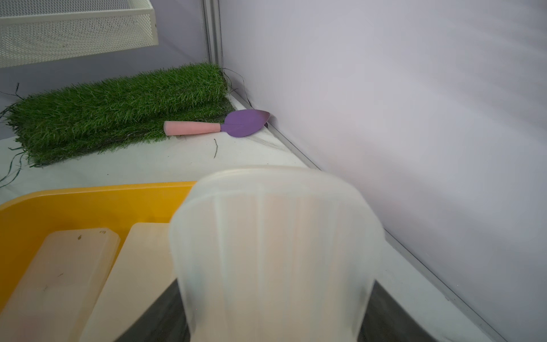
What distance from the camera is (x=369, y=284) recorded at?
7.5 centimetres

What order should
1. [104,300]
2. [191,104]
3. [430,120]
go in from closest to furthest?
1. [104,300]
2. [430,120]
3. [191,104]

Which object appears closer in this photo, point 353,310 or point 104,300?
point 353,310

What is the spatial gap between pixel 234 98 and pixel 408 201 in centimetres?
42.2

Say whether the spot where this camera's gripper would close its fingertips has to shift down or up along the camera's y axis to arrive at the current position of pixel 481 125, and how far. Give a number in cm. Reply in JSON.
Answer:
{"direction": "up", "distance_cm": 9.0}

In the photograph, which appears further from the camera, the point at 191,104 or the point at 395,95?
the point at 191,104

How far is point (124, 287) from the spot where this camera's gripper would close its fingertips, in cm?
20.5

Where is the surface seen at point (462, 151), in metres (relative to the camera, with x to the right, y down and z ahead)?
(0.214, -0.016, 0.212)

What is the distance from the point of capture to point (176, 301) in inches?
2.84

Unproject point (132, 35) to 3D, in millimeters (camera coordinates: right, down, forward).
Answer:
(-212, -189, 294)

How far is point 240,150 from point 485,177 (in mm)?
344

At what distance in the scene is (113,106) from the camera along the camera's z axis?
0.320 metres

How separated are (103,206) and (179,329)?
0.234 metres

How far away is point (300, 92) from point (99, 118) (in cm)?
34.9

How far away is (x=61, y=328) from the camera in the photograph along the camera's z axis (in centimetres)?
18.1

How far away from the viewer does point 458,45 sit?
185mm

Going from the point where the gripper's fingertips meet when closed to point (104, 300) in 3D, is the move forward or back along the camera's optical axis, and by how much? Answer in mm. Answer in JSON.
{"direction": "forward", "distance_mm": 102}

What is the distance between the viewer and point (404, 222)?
11.69 inches

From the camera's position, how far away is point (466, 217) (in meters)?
0.233

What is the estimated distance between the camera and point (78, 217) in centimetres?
23.4

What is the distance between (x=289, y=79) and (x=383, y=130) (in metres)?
0.195

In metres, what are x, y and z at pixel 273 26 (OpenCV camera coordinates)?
(0.006, -0.243, 0.357)

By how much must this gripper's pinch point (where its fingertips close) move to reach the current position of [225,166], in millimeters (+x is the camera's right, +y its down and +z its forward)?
(-83, -52, 259)

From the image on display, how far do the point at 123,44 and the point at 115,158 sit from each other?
0.175m

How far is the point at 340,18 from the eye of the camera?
26.0cm

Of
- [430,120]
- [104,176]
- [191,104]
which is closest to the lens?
[430,120]

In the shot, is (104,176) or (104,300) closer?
(104,300)
